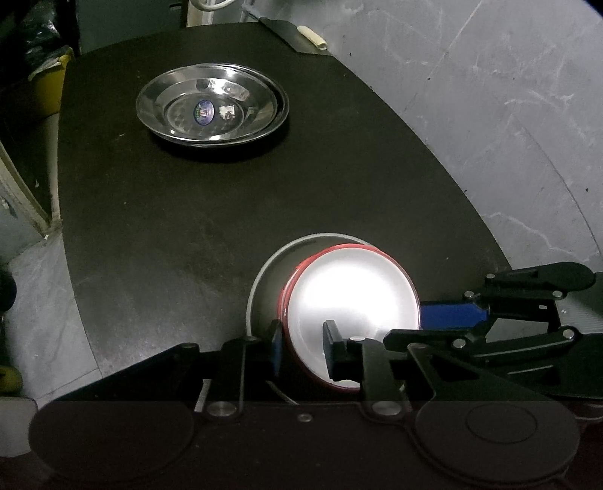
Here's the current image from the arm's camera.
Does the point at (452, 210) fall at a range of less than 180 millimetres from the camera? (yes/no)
no
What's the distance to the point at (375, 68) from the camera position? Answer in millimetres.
Roughly 384 millimetres.
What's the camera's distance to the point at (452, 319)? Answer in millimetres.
159 millimetres or so.
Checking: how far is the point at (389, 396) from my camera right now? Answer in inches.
Depth: 2.6 inches.
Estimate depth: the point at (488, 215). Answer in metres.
Depth: 0.349 metres.
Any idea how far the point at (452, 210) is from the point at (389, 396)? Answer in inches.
About 13.2 inches, straight-line.
